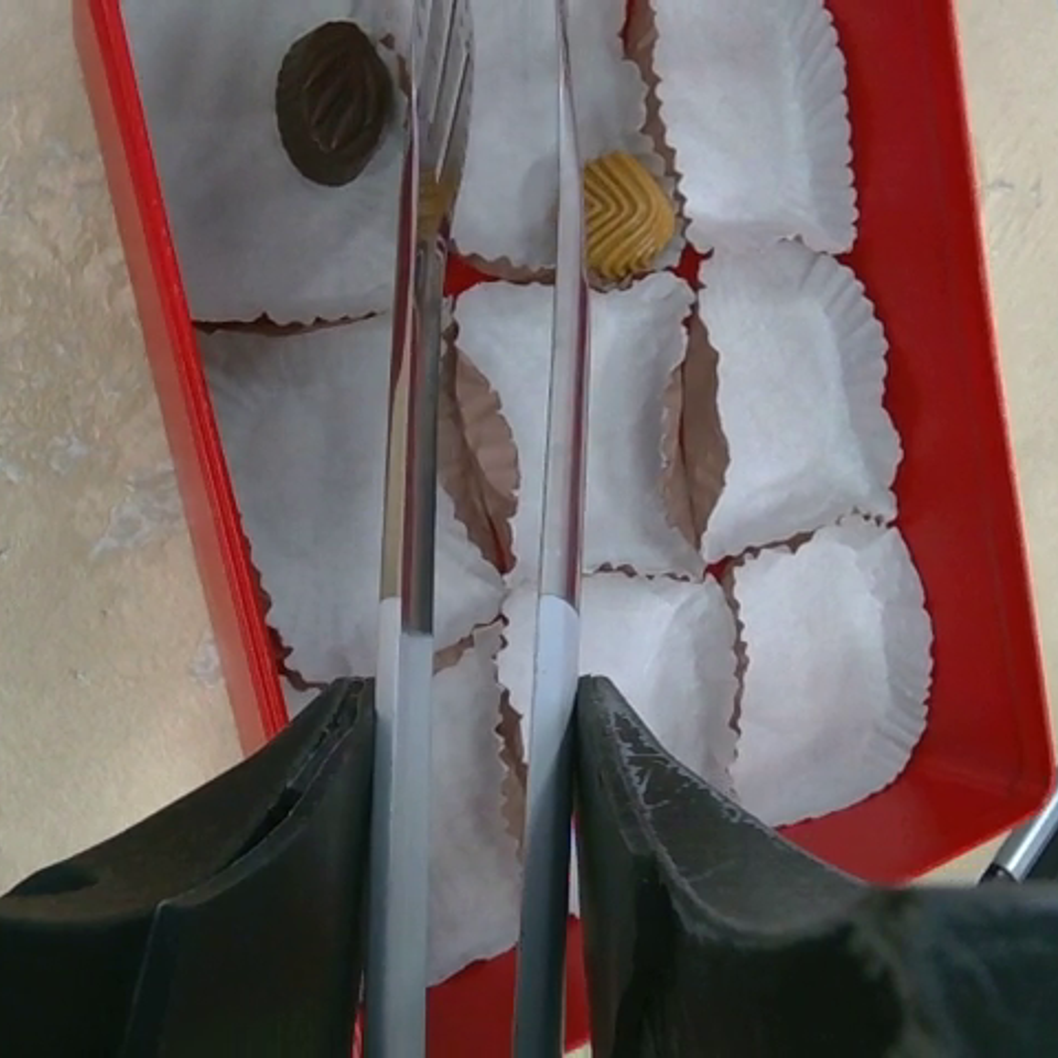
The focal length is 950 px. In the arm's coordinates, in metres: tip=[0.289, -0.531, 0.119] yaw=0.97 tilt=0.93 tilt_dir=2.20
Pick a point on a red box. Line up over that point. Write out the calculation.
Red box: at (929, 353)
Going straight down, the gripper lands at: (352, 652)
Gap right in the image ≈ 0.154 m
Gap up in the image ≈ 0.079 m
Image right, in the arm's axes = (cos(yaw), sin(yaw)) = (cos(0.97), sin(0.97)) = (0.565, 0.825)
Image up, in the arm's axes = (-sin(yaw), cos(yaw)) = (-0.825, 0.565)
Move = gap right * image right + gap up * image up = 0.154 * (0.565, 0.825) + 0.079 * (-0.825, 0.565) = (0.022, 0.172) m
New position = tip + move = (0.289, -0.531) + (0.022, 0.172) = (0.311, -0.359) m
Distance to move = sqrt(0.022^2 + 0.172^2) = 0.173 m
Lined up already (within 0.02 m)? 0.173 >= 0.02, so no
